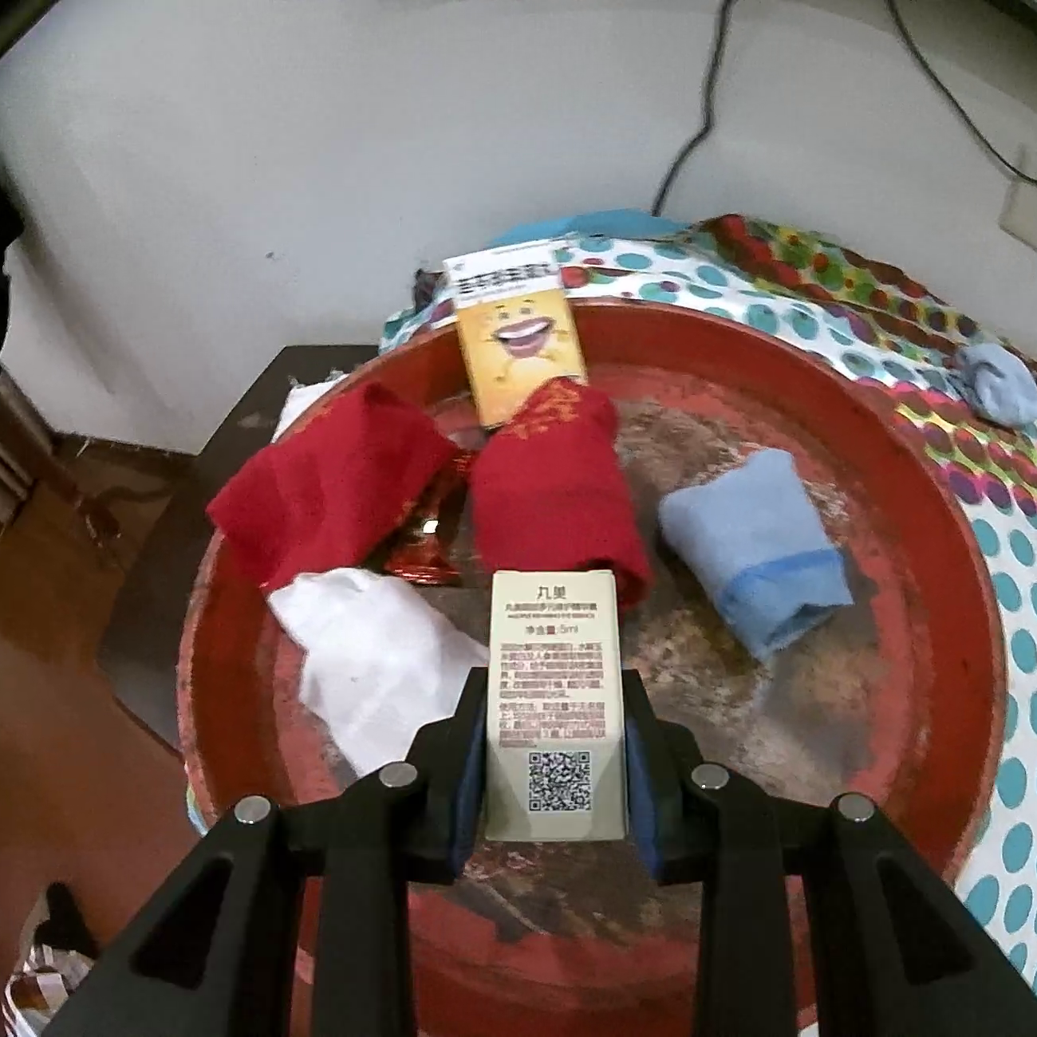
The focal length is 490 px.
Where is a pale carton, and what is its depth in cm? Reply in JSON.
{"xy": [553, 711], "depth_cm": 9.6}
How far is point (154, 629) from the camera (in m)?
0.351
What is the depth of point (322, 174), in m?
0.335
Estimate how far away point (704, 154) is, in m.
0.262
